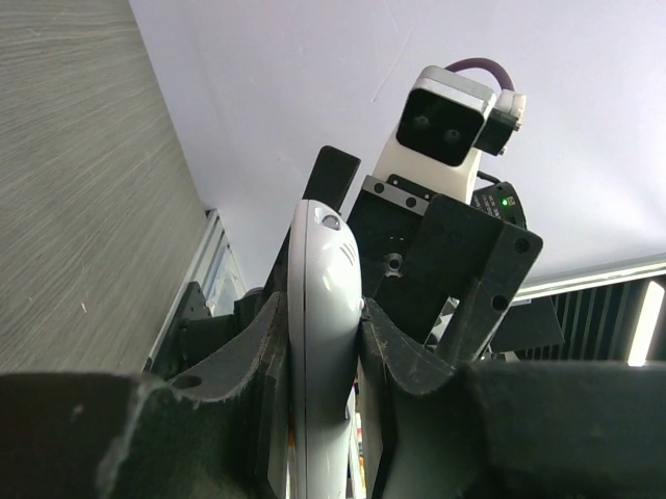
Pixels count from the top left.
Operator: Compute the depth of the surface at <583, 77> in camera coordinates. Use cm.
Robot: Estimated at 64.1cm.
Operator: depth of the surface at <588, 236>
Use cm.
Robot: Close to 80.7cm.
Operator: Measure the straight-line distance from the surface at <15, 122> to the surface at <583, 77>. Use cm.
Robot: Approximately 74.0cm.
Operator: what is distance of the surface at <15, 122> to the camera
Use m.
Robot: About 0.286m.
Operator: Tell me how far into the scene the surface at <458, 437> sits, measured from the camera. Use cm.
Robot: 4.0cm or so.
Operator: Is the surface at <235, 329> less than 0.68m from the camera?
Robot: yes
